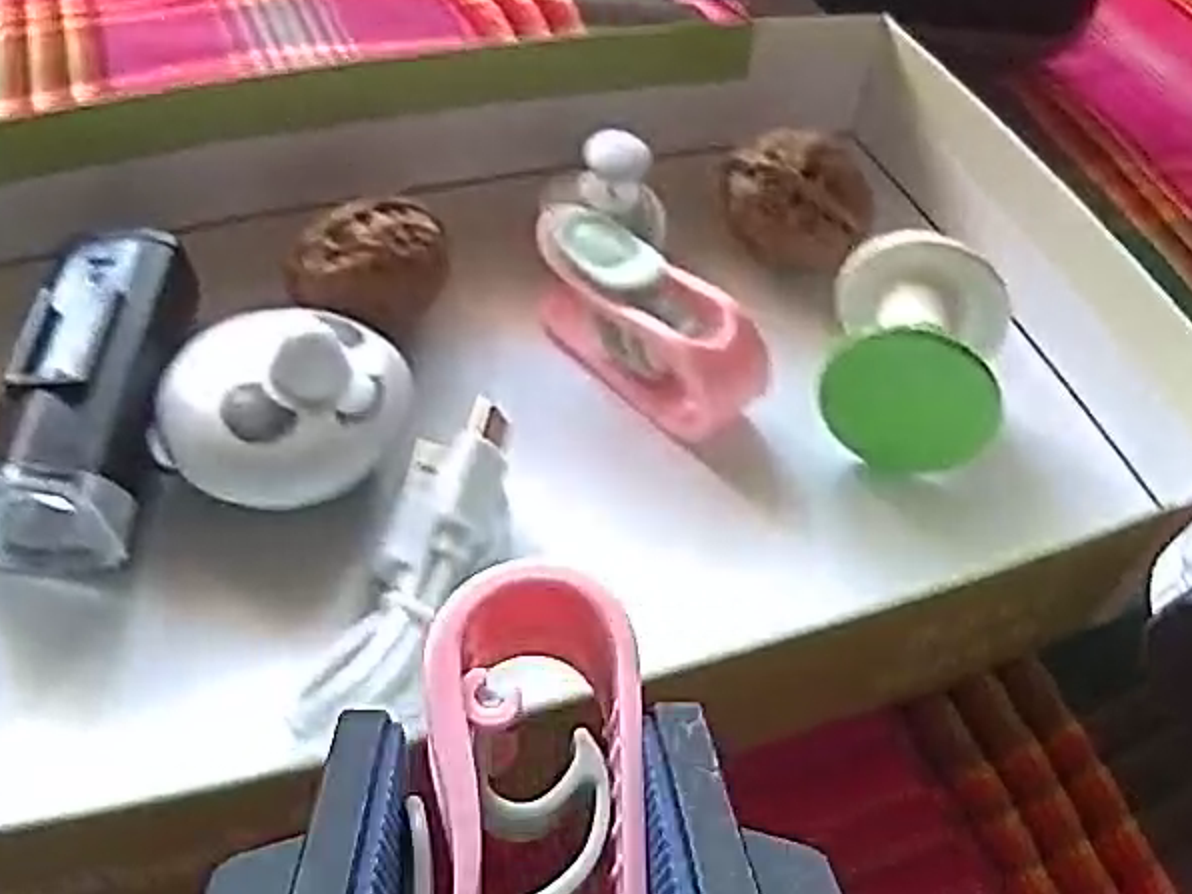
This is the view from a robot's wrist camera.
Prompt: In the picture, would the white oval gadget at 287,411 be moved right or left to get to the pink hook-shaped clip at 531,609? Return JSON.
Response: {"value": "right"}

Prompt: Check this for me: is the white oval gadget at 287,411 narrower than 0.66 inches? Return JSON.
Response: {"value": false}

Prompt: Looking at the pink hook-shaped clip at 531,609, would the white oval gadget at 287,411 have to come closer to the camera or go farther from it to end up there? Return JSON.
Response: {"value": "closer"}

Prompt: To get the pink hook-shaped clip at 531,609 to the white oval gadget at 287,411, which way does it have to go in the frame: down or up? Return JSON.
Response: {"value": "up"}

